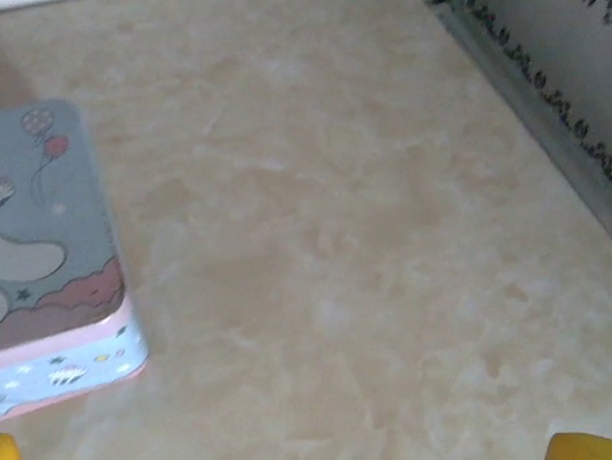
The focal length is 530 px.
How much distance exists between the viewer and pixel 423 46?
0.429 m

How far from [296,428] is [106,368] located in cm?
9.6

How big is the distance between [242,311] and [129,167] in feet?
0.414

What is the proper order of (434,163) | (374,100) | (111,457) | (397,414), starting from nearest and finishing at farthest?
1. (111,457)
2. (397,414)
3. (434,163)
4. (374,100)

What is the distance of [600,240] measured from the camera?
0.337m

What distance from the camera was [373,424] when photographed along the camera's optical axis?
0.858 ft

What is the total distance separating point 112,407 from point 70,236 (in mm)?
92

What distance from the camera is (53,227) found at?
0.223m

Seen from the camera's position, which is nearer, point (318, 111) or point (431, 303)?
point (431, 303)

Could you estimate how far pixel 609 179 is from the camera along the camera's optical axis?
0.424m

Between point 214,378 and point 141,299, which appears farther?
point 141,299

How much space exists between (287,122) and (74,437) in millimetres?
237

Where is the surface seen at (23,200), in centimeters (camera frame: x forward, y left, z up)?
(22.9, 12.5, 1.3)

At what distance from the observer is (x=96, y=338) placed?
211 mm

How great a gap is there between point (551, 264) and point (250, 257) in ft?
0.592

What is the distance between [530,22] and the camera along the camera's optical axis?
0.469m

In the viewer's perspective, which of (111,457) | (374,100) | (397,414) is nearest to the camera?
(111,457)

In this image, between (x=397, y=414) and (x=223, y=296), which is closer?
(x=397, y=414)

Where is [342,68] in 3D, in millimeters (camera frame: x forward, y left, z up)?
(407, -27, 120)

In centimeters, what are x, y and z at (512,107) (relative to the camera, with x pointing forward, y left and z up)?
(42.0, -15.8, 9.3)

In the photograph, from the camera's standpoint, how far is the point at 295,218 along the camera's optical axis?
327 mm

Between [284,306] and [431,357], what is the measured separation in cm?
8.4

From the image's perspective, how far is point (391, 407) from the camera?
267 mm
